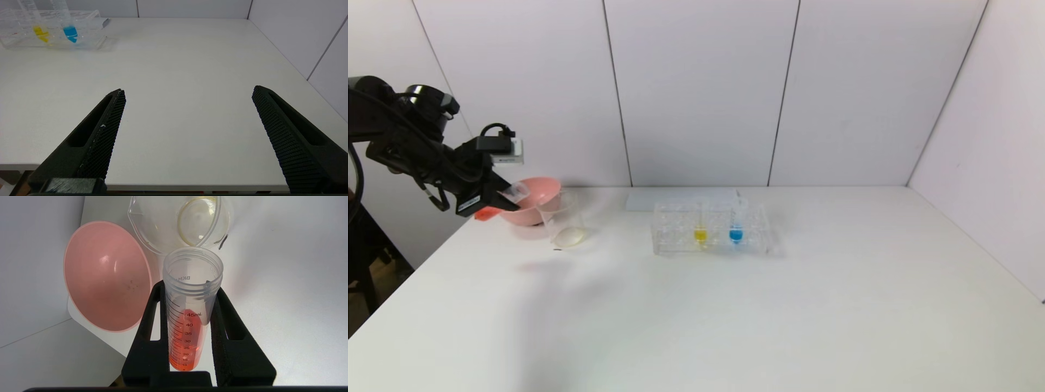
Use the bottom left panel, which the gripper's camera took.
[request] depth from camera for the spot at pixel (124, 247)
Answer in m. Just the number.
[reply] 0.28
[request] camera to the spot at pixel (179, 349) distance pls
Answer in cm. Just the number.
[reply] 13
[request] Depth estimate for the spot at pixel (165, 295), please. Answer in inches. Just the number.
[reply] 4
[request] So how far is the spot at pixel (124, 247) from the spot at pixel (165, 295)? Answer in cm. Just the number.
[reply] 19
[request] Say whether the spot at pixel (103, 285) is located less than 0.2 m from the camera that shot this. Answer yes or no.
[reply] No.
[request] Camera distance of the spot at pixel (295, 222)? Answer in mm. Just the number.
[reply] 202
